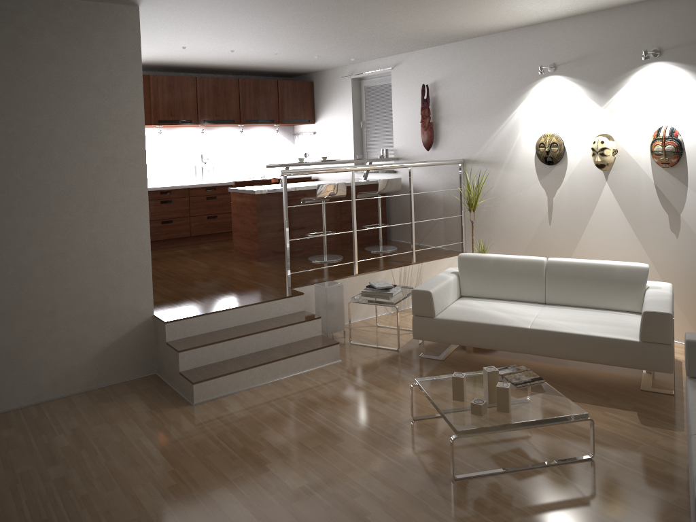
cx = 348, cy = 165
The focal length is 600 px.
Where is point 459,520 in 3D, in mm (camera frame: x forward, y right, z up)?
(2669, 501, -1593)

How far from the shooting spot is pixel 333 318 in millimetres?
5186

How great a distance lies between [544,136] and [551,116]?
0.21 m

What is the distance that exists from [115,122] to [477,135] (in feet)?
12.2

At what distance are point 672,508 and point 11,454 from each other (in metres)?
3.48

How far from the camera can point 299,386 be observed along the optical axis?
4.23 metres

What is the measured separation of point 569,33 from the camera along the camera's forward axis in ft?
18.0

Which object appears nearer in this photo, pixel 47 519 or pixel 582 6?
pixel 47 519

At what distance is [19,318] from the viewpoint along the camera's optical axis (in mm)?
4031

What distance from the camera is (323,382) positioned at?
169 inches

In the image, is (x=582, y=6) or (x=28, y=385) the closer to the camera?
(x=28, y=385)

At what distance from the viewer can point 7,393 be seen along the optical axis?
399 centimetres

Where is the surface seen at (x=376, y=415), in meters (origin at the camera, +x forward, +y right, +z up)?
(3.73, 0.18, -1.57)

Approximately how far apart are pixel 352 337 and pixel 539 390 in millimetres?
2132

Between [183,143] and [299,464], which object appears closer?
[299,464]

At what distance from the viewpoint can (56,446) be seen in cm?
348

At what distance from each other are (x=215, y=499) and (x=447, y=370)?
207 cm

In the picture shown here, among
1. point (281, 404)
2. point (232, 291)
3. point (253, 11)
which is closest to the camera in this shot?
point (281, 404)

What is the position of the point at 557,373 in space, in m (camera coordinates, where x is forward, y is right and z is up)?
(4.30, 1.51, -1.50)

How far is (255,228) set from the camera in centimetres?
656

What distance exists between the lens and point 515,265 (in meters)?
4.84

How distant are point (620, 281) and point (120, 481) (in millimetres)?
3577

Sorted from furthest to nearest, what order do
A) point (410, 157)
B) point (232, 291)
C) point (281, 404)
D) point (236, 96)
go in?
point (236, 96), point (410, 157), point (232, 291), point (281, 404)
